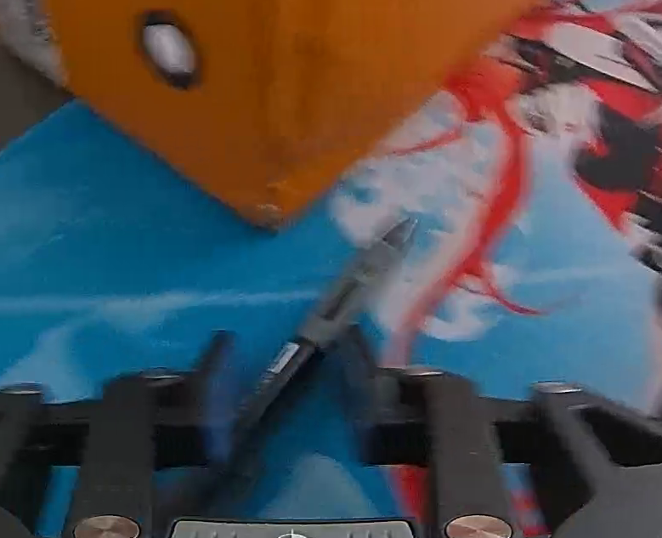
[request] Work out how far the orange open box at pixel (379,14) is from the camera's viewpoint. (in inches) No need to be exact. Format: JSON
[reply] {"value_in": 7}
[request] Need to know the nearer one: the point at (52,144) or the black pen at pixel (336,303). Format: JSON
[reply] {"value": "black pen at pixel (336,303)"}
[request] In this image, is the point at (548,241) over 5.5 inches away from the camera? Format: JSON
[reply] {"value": true}
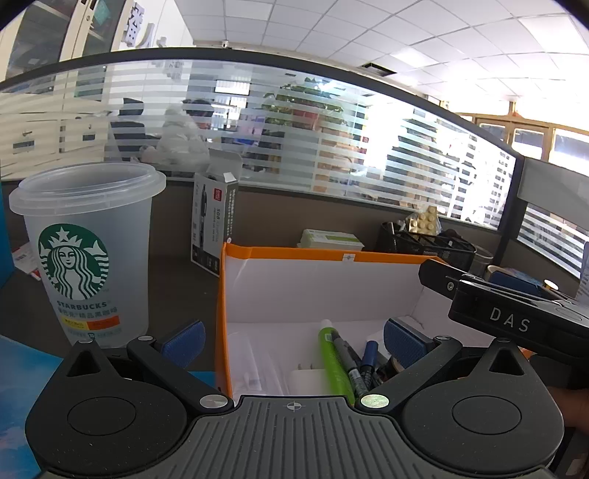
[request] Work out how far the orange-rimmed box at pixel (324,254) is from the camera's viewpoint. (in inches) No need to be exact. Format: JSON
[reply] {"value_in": 12}
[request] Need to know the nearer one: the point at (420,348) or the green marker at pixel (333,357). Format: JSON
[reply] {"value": "point at (420,348)"}
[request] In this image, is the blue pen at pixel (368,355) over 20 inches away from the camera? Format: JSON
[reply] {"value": false}
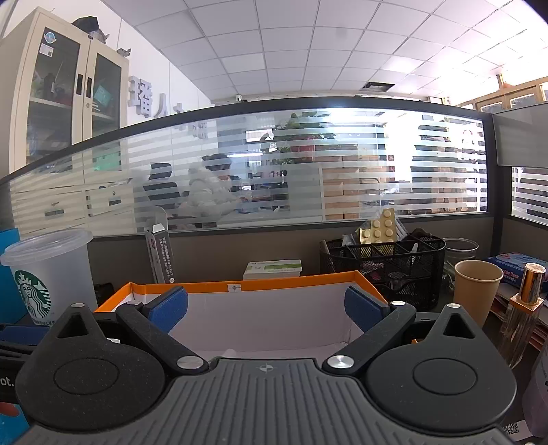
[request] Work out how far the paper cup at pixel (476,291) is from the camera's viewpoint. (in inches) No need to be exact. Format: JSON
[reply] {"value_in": 9}
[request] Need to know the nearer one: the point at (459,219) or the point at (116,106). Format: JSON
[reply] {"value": "point at (459,219)"}
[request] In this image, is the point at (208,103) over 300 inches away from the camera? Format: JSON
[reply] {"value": false}
